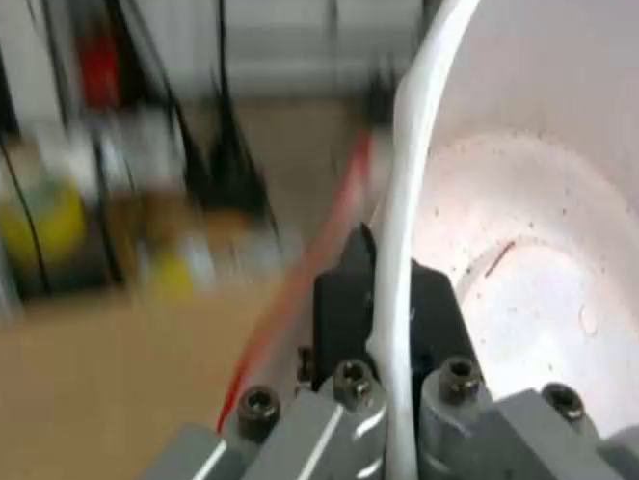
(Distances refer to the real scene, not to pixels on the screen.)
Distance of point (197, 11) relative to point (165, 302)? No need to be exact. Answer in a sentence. The real-world distance between point (165, 302) and point (197, 11) is approximately 220 centimetres.
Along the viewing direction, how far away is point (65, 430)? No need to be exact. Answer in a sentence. The depth of point (65, 430) is 44 centimetres.
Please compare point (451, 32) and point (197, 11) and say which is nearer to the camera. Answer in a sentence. Weighing point (451, 32) against point (197, 11) for camera distance, the nearer is point (451, 32).
